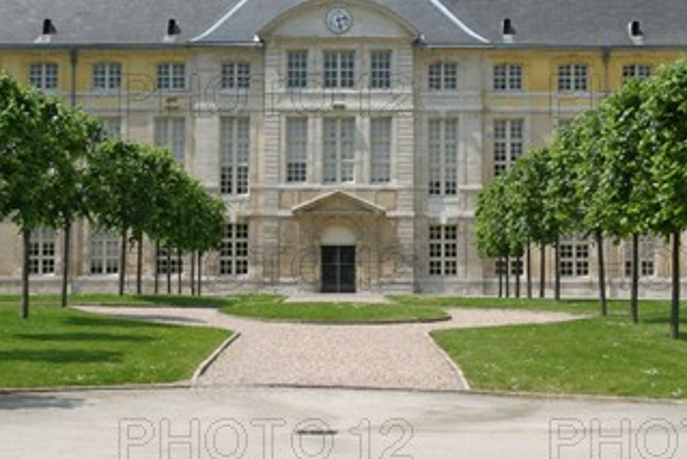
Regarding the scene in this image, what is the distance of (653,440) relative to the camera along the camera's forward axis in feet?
60.2

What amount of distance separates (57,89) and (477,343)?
43.7m

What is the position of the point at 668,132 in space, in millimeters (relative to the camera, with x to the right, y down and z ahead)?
(6458, -1926, 28987)

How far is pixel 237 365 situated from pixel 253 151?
44.2 metres

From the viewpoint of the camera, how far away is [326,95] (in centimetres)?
7032

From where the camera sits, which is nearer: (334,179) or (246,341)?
(246,341)

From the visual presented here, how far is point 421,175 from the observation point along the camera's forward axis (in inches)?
2805

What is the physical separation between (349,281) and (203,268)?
23.5 ft

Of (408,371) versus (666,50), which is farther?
(666,50)

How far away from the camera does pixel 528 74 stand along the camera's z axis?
71.4 metres

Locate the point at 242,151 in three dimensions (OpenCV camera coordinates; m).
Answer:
(-4.97, -3.80, 71.48)

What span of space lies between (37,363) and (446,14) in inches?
1897

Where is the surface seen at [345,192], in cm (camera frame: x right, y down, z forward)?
(10, -176, 7007)

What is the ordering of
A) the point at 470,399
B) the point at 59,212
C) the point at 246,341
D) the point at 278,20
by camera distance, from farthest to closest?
the point at 278,20 > the point at 59,212 > the point at 246,341 > the point at 470,399

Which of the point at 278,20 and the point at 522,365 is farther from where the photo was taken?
the point at 278,20

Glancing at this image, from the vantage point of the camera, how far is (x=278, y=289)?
2769 inches

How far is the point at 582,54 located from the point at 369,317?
3560 cm

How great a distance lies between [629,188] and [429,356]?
7.23 meters

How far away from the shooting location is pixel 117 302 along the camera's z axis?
4796cm

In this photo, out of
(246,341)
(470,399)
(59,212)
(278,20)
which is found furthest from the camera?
(278,20)

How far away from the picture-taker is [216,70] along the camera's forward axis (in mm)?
70703

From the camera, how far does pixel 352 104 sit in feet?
231

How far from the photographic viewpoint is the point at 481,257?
70.6 metres
